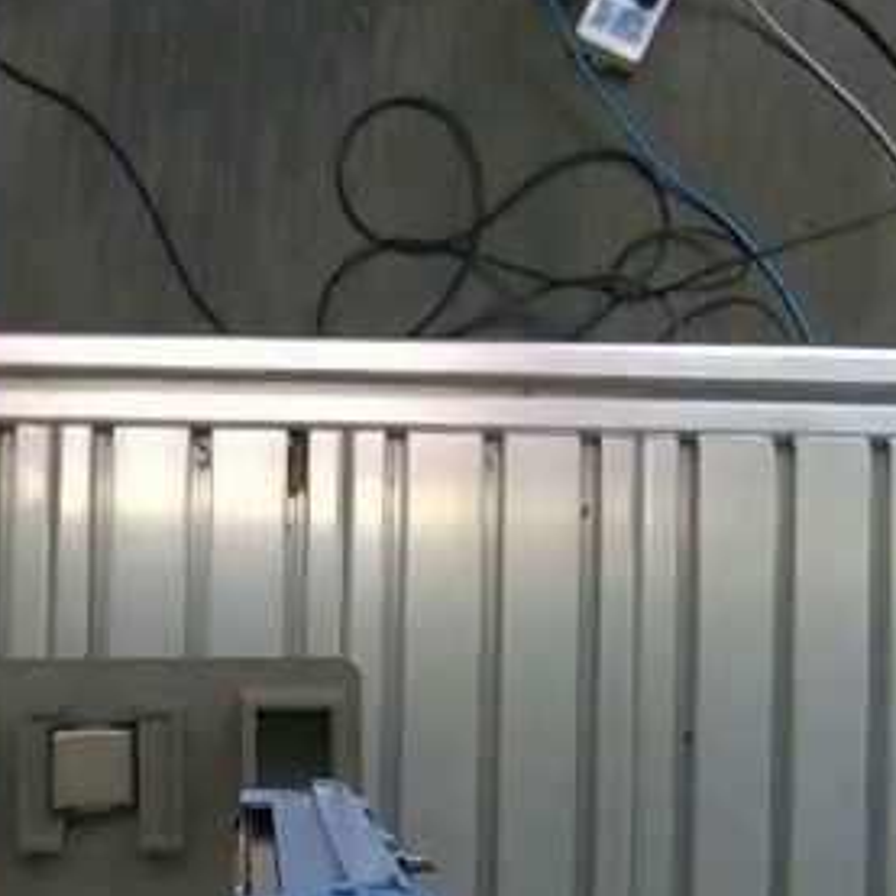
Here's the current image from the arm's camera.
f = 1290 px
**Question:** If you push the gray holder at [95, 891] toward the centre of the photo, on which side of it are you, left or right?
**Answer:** left

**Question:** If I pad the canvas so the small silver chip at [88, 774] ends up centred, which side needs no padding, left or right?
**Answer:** right

